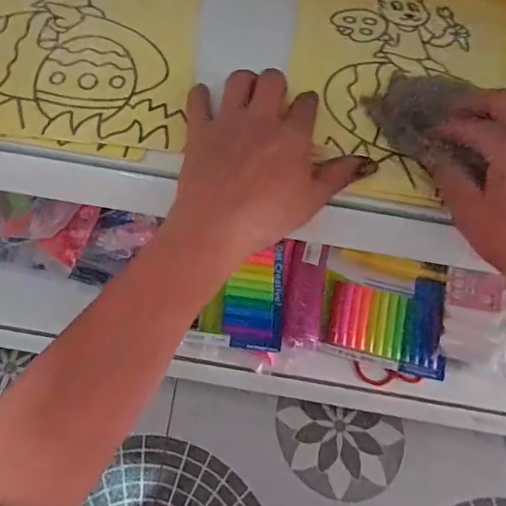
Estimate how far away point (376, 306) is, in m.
0.61
